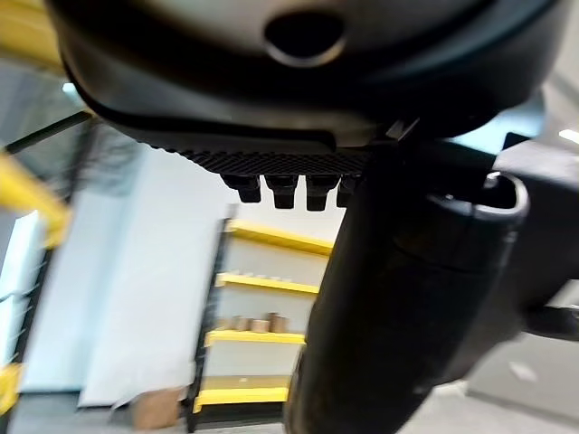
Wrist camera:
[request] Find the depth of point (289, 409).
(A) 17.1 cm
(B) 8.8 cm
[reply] (B)
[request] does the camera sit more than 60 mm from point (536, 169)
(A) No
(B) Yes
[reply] (B)
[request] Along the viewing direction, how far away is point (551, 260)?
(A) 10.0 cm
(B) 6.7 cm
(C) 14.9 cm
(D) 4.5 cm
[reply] (A)
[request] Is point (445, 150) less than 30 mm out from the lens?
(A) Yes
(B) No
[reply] (B)
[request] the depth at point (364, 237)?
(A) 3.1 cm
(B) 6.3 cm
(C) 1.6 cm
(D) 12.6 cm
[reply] (B)
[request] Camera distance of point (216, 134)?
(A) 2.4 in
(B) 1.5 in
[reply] (A)
